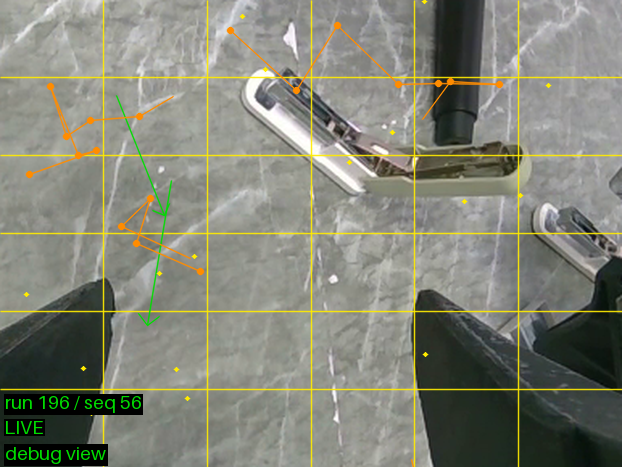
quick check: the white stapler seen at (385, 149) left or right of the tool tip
Hmm, right.
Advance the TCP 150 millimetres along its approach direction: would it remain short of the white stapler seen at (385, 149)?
Yes
